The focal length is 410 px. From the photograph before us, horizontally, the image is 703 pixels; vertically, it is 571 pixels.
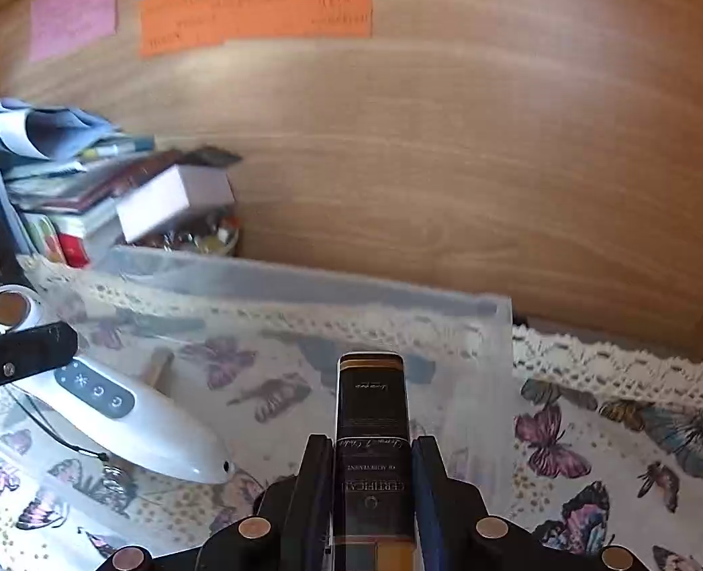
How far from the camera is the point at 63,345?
0.132 meters

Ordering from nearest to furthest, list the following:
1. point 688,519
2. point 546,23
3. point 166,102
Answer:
point 688,519, point 546,23, point 166,102

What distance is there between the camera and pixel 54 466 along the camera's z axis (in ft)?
0.593

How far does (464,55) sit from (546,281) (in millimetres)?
188

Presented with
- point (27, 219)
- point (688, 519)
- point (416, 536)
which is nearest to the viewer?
point (416, 536)

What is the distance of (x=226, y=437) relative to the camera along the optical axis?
211 millimetres

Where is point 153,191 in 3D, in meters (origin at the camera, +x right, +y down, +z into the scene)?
(-0.149, -0.075, 0.284)

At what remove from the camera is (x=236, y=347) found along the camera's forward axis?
274 millimetres

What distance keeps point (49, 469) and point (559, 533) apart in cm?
28.5

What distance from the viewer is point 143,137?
0.341 m

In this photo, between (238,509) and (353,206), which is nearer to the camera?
(238,509)

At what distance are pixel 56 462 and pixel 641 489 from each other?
0.338 m

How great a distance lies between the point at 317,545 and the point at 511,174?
279 mm

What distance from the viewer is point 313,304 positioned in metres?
0.277

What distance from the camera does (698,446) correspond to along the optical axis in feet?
0.608

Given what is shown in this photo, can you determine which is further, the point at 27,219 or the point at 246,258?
the point at 246,258

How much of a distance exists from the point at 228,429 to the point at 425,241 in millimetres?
206

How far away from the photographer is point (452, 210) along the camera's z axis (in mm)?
310

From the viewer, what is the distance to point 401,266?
0.346 meters

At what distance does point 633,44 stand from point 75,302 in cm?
46.3

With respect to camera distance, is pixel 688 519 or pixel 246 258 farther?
pixel 246 258

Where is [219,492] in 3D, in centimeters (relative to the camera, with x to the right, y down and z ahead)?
(-6.7, 10.1, 18.0)

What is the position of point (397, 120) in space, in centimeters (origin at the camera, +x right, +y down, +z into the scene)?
(3.2, -12.2, 28.7)
